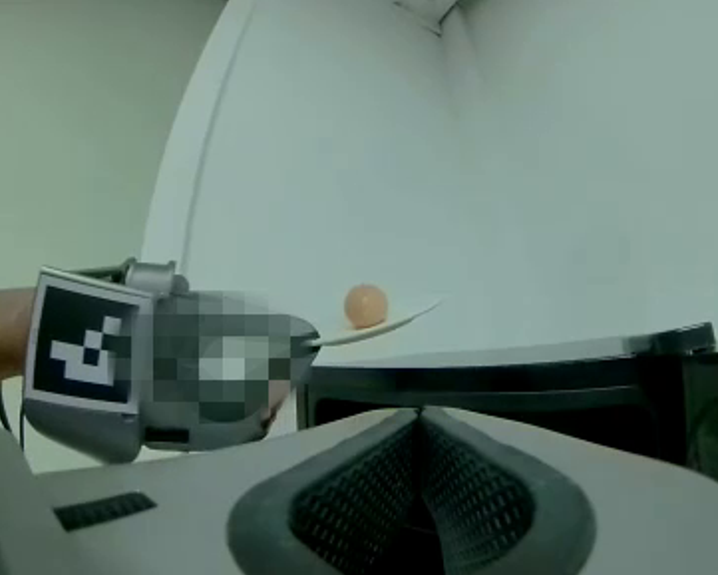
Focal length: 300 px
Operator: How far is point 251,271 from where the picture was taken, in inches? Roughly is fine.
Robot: The camera is 30 inches from point 251,271.
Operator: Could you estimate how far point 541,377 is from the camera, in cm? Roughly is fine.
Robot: 19 centimetres or so.
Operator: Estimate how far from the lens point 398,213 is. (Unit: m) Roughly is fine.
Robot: That's 0.95 metres.
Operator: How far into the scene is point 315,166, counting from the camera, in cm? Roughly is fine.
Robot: 87 centimetres from the camera.
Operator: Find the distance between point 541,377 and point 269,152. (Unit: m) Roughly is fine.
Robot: I get 0.88 metres.
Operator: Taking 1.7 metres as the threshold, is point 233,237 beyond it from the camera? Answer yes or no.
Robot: no
